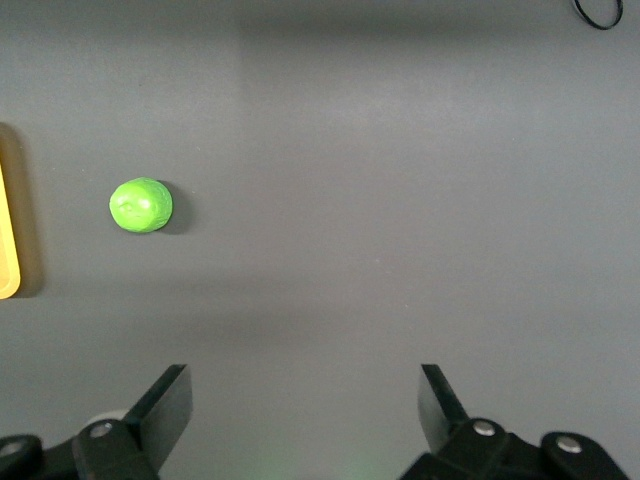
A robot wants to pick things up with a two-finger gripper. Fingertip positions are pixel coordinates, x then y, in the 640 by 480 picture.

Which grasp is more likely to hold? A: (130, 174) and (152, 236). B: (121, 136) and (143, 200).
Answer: A

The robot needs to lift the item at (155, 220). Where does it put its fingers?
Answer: [[132, 174], [152, 236]]

